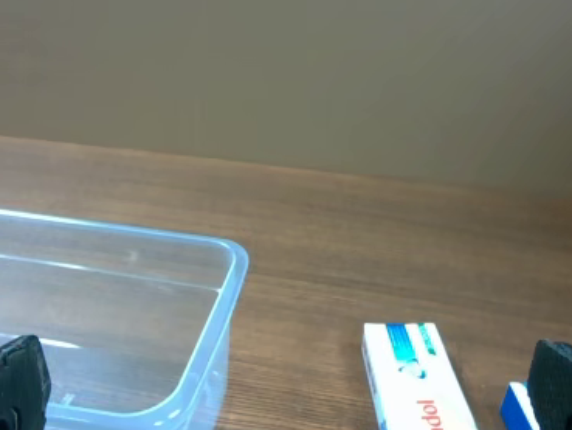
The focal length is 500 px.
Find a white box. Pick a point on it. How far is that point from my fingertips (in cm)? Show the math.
Where the fingertips would meet: pixel (301, 363), depth ≈ 9.5 cm
White box: pixel (425, 419), depth ≈ 28.5 cm
Ahead = object depth - fingertip depth = 28.5 - 9.5 = 19.0 cm
Right of the fingertips ≈ 7.0 cm
Down from the fingertips ≈ 10.3 cm
Straight-line distance = sqrt(ahead^2 + right^2 + down^2) = sqrt(19.0^2 + 7.0^2 + 10.3^2) = 22.7 cm
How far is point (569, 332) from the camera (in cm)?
39.4
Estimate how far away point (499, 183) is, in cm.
62.1
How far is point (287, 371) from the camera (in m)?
0.340
